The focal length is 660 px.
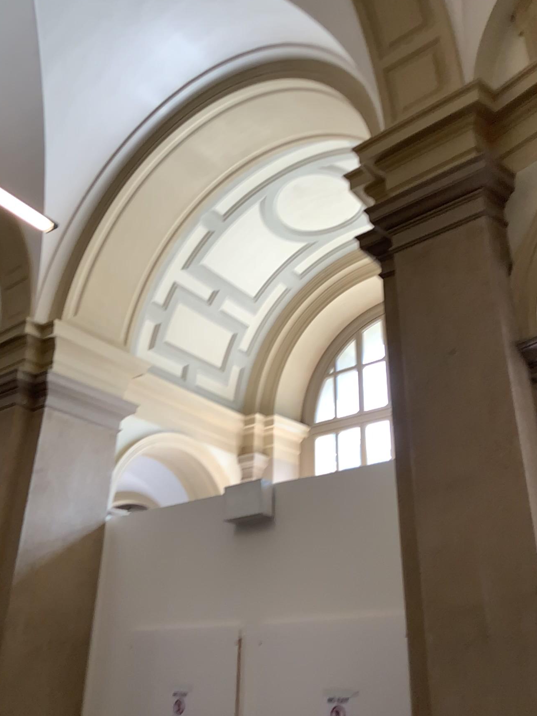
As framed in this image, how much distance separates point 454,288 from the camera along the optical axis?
344 cm

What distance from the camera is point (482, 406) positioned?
3.11 m

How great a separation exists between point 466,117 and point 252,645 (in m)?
3.76

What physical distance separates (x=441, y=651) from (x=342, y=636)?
1612 mm

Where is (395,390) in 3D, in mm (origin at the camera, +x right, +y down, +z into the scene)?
(686, 178, 3551)

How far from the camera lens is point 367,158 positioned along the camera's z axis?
166 inches

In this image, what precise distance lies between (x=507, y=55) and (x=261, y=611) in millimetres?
4028

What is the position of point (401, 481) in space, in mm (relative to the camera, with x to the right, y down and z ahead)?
(656, 606, 3230)

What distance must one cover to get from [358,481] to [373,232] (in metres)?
1.78

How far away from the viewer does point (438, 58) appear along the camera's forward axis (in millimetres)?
4032

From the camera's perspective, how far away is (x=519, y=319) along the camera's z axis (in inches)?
130

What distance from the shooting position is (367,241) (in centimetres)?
407

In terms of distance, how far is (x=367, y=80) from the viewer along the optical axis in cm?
440

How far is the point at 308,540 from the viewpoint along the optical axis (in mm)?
4780

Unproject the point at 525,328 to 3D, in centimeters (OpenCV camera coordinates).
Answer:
(129, -15, 329)

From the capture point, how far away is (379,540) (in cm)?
440

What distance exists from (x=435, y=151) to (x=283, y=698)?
364 centimetres

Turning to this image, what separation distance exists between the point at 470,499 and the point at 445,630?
57cm
